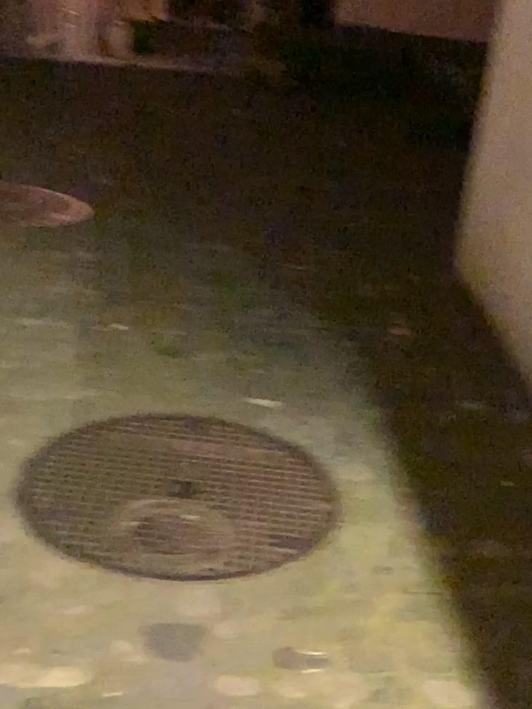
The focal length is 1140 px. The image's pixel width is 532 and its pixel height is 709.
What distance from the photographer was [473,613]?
218cm

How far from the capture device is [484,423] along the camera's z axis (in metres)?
2.98

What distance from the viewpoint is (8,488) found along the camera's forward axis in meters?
2.44

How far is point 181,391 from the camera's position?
2992 mm

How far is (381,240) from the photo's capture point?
15.0ft

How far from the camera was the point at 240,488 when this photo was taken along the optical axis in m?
2.55

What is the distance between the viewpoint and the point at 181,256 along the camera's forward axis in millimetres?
4066

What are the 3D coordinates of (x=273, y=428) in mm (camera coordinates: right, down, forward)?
(19, 186, 2846)

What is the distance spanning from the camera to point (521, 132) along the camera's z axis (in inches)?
121

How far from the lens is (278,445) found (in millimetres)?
2766

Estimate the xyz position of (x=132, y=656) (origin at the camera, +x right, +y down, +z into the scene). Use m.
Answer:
(-0.23, 0.52, 1.98)
